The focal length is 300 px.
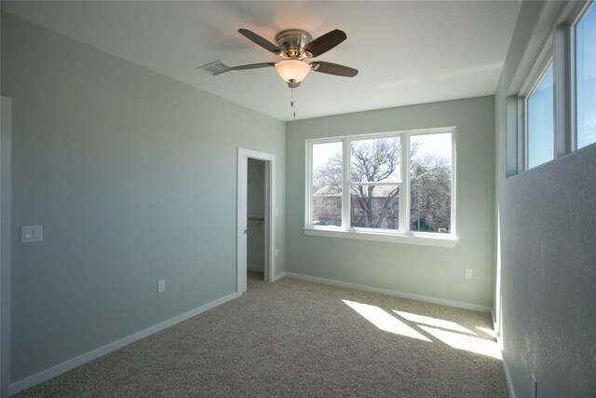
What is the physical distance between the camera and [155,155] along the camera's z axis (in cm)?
308

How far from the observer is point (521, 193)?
1.80 meters

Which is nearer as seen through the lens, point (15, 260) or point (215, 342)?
point (15, 260)

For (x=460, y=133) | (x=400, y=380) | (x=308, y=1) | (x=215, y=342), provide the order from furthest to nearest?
(x=460, y=133) > (x=215, y=342) > (x=400, y=380) > (x=308, y=1)

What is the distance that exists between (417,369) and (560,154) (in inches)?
75.8

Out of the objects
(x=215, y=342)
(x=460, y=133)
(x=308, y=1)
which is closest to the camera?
(x=308, y=1)

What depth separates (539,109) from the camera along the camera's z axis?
6.30 feet

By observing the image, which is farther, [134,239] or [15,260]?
[134,239]

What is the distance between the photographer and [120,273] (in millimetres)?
2787

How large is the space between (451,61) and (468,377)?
8.76 feet

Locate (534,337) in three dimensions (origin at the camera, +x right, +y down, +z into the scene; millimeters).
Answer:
(1153, 678, 1479)

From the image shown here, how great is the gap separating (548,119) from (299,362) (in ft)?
7.98

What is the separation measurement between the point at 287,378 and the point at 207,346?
0.90 m

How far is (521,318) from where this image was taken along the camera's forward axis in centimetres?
178

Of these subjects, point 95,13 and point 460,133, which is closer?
point 95,13

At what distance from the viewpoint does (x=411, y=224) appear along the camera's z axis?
421 cm

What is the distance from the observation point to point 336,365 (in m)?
2.49

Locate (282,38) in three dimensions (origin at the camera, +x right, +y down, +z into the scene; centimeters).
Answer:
(-12, -121, 229)

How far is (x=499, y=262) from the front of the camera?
2895 mm

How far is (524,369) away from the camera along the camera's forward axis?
1.69m

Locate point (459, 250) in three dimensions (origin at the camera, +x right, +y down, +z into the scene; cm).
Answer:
(205, 65, 384)

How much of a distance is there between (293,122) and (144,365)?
390cm

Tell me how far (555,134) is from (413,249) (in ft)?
9.48
